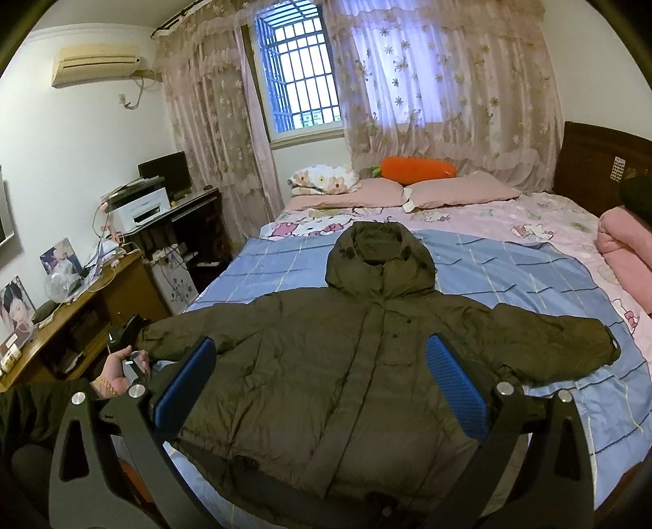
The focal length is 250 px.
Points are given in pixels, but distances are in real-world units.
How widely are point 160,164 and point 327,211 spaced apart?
1449mm

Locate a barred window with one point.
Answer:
(302, 86)

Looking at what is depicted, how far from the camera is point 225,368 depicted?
438 millimetres

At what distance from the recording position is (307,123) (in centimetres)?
224.8

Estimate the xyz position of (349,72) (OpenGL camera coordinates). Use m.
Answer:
(0.170, 1.225, -1.249)

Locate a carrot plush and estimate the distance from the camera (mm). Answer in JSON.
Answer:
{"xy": [416, 167], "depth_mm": 1397}

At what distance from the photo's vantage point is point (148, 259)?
52.16 inches

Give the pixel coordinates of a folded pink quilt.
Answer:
(628, 252)

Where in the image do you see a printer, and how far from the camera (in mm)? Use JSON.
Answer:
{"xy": [141, 208], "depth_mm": 1233}

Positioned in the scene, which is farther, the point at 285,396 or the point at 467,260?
the point at 467,260

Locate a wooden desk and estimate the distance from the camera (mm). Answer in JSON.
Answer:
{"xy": [122, 281], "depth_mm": 1016}

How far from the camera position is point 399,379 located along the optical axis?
0.390m

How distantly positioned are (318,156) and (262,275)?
1.154 m

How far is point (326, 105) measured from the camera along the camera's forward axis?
6.960 ft

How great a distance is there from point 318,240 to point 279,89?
1.963 m

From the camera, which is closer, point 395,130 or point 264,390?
point 264,390

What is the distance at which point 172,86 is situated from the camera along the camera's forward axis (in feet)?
4.803

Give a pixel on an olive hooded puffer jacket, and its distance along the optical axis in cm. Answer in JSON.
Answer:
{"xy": [359, 366], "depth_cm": 43.4}

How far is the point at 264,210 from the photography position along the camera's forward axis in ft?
5.987

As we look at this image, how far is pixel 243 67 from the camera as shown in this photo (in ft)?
4.366

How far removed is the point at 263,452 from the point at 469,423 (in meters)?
0.343

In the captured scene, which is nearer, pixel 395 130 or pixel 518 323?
pixel 518 323

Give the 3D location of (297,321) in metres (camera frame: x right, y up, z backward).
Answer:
(-0.058, -0.128, -0.557)
